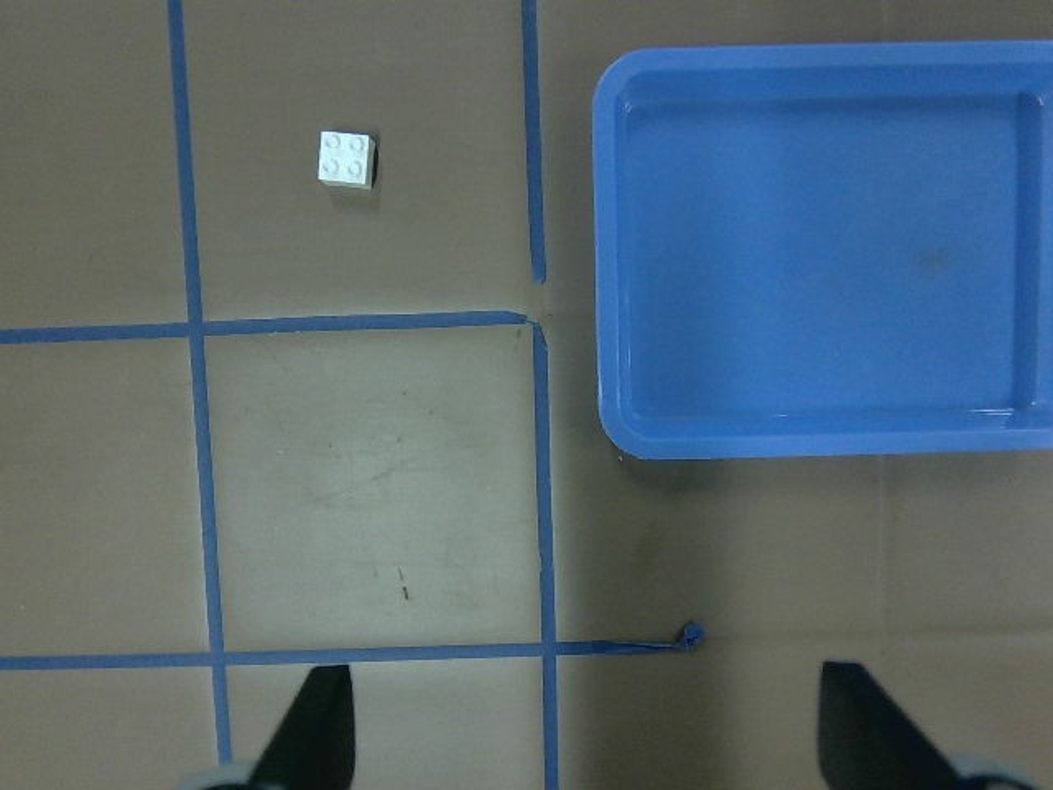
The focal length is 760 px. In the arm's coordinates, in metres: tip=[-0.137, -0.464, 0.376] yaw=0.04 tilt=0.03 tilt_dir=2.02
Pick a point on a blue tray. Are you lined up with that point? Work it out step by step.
Blue tray: at (825, 278)
Going straight down, the gripper lands at: (556, 439)
Offset right in the image ≈ 0.186 m
Offset up in the image ≈ 0.111 m
Image right, in the arm's axes = (cos(yaw), sin(yaw)) = (cos(0.04), sin(0.04)) = (0.999, 0.040)
Image up, in the arm's axes = (-sin(yaw), cos(yaw)) = (-0.040, 0.999)
Move = offset right · image right + offset up · image up = 0.186 · (0.999, 0.040) + 0.111 · (-0.040, 0.999) = (0.181, 0.118) m
Target = tip + move = (-0.137, -0.464) + (0.181, 0.118) = (0.044, -0.346) m
Length of the move = √(0.181² + 0.118²) = 0.216 m
Lined up (within 0.02 m)? 0.216 ≥ 0.02, so no
